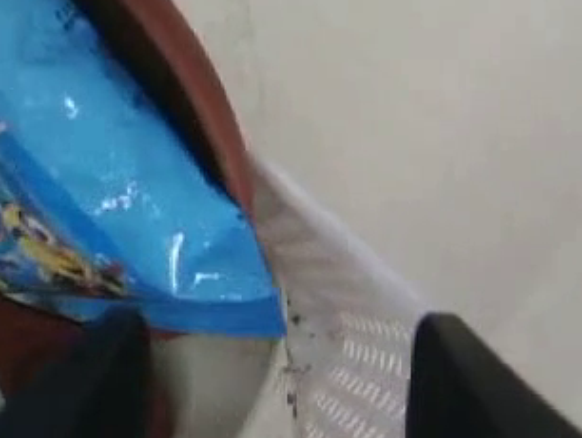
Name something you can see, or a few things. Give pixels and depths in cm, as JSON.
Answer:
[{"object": "brown plate", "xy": [124, 8], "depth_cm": 17.8}]

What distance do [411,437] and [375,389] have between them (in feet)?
0.459

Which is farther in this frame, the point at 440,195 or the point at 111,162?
the point at 440,195

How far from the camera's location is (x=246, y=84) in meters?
0.309

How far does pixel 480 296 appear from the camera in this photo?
314 mm

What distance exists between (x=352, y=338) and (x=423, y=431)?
17.9cm

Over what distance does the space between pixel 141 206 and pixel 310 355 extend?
0.134 meters

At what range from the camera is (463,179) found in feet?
1.033

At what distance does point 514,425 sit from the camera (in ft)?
0.297

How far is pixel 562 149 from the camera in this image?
318 mm

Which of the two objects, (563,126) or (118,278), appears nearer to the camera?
(118,278)

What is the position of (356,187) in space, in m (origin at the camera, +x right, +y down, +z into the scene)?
(0.022, -0.010, 0.311)

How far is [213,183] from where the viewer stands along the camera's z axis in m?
0.193

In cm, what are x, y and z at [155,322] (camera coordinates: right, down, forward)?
(-3.1, 2.3, 21.4)

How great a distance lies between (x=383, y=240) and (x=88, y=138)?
154 millimetres

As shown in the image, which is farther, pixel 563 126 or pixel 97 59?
pixel 563 126

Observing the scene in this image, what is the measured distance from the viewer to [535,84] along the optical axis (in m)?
0.318

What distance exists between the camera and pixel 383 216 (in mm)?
312
